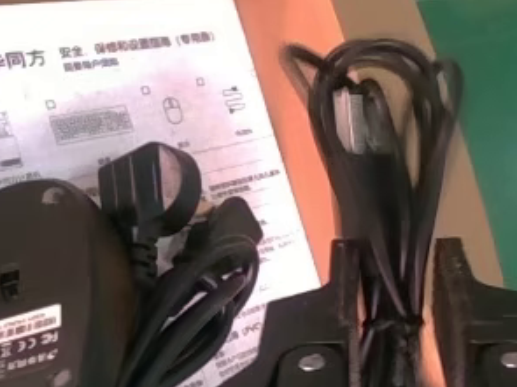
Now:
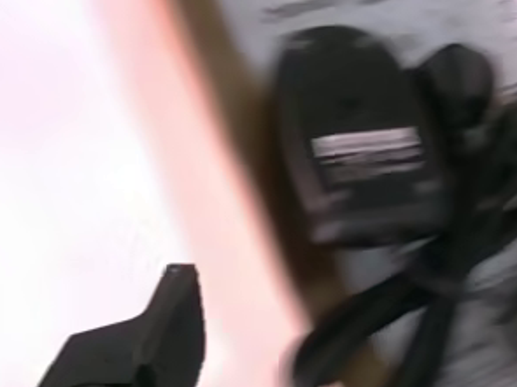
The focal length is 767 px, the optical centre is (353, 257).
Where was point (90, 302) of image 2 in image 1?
out of view
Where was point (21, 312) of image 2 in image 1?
out of view
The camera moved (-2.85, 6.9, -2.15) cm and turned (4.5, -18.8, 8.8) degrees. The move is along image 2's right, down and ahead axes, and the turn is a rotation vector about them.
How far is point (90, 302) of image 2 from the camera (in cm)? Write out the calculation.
In image 1: out of view, so can't triangulate
Depth ≈ 25.4 cm
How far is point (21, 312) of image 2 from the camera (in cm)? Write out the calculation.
In image 1: out of view, so can't triangulate
Depth ≈ 24.6 cm
